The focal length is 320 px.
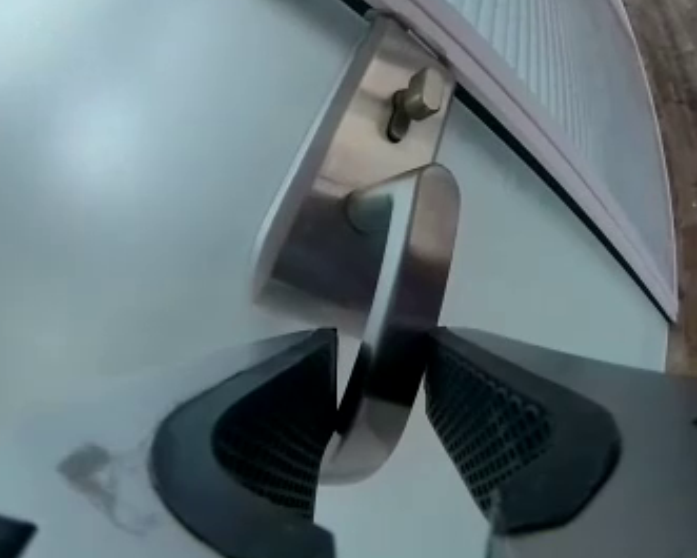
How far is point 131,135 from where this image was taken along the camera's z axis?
110mm

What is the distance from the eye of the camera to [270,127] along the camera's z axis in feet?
0.457

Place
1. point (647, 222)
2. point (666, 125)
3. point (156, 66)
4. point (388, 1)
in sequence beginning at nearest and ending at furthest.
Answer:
point (156, 66)
point (388, 1)
point (647, 222)
point (666, 125)

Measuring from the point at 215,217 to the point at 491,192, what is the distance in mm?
198

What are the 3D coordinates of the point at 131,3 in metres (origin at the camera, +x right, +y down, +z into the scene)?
(-0.109, -0.119, 0.097)

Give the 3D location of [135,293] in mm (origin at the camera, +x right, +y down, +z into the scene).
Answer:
(-83, 10, 118)

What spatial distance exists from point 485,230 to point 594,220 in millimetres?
211

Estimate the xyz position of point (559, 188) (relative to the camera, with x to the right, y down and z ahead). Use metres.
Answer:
(0.213, -0.080, 0.273)

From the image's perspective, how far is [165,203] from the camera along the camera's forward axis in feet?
0.396

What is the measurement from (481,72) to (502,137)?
61 mm

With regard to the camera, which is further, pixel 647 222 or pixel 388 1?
pixel 647 222

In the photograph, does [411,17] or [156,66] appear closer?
[156,66]

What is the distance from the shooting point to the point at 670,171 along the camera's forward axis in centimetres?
68.1

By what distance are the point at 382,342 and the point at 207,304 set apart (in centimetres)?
7.7

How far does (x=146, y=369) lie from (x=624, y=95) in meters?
0.958

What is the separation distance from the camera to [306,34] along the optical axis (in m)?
0.142

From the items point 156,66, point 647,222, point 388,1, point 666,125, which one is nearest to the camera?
point 156,66

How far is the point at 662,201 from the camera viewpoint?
0.637 meters

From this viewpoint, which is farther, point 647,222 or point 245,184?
point 647,222

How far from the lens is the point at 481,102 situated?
199mm

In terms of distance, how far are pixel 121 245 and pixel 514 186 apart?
0.272m

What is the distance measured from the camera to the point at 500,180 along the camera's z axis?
0.231 meters

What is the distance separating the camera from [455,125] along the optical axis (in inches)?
7.96
